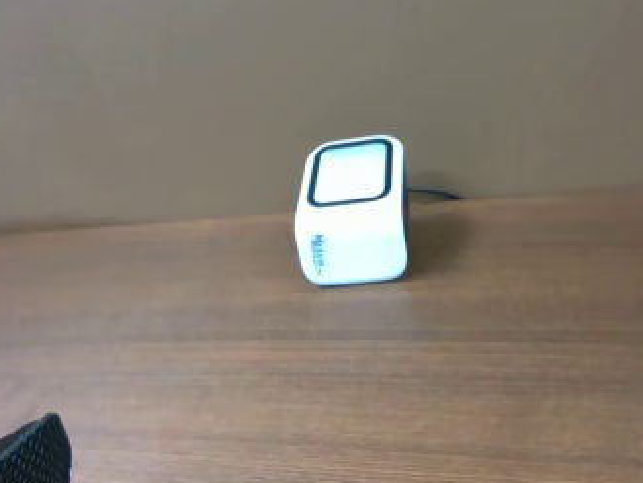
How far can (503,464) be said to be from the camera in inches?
12.79

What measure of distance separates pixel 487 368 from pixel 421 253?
0.556ft

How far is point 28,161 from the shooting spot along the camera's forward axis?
78.1 centimetres

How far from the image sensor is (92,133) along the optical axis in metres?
0.732

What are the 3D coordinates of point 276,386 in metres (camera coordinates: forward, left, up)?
(0.431, 0.029, -0.096)

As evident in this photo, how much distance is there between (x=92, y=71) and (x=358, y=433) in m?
0.509

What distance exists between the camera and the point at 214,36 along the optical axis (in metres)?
0.629

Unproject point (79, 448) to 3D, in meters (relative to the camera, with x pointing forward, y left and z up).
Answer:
(0.419, 0.152, -0.131)

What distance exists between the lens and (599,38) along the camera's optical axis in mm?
518

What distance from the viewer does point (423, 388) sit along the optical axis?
1.288 ft

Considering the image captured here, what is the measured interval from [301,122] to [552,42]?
0.253m

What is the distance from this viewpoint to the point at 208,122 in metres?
0.679

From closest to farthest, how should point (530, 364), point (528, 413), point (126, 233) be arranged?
point (528, 413) → point (530, 364) → point (126, 233)

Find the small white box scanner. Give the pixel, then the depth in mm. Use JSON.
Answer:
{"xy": [350, 214], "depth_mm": 507}

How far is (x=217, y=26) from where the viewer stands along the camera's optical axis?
24.54 inches

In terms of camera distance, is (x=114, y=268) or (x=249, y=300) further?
(x=114, y=268)

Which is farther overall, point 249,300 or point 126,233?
point 126,233

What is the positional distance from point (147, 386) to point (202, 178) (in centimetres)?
30.5
